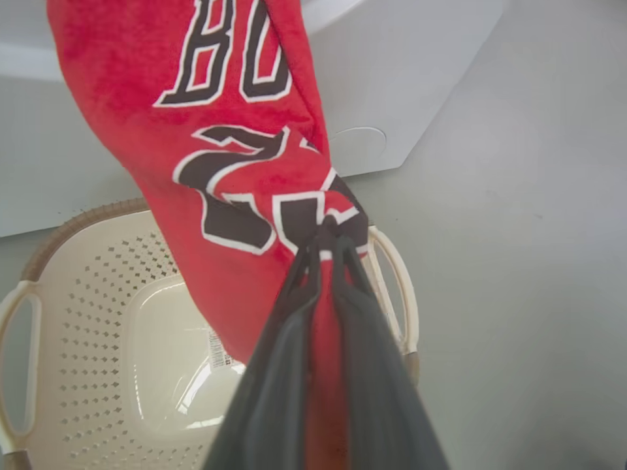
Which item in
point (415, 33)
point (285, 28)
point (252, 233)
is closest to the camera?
point (252, 233)

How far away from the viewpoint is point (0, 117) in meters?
0.242

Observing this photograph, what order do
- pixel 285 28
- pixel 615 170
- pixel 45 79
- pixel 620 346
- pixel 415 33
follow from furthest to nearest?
1. pixel 615 170
2. pixel 620 346
3. pixel 415 33
4. pixel 45 79
5. pixel 285 28

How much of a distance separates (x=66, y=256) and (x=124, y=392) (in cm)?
16.9

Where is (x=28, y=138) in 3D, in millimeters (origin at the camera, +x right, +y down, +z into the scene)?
(-233, -79, 267)

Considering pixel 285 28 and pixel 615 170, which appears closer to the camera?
pixel 285 28

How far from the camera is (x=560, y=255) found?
0.502 meters

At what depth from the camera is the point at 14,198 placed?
331 millimetres

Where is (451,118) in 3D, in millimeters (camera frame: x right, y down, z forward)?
(265, -224, 597)

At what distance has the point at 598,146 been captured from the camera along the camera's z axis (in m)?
0.619

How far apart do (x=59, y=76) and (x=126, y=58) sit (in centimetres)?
11.8

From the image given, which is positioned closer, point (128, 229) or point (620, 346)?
point (128, 229)

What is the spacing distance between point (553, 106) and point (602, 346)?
50.2 centimetres

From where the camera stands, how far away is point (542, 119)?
63.0 centimetres

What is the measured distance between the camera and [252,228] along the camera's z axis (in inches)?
4.44

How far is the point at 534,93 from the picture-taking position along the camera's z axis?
664mm

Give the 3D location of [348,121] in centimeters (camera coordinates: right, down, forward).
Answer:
(3.9, -12.6, 35.5)

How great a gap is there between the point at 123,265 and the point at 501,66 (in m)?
0.821

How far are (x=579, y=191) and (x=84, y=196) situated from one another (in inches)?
30.44

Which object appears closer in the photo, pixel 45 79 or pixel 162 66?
pixel 162 66

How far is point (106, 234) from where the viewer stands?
0.984 feet

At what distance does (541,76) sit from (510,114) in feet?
0.605

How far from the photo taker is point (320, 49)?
0.847 ft
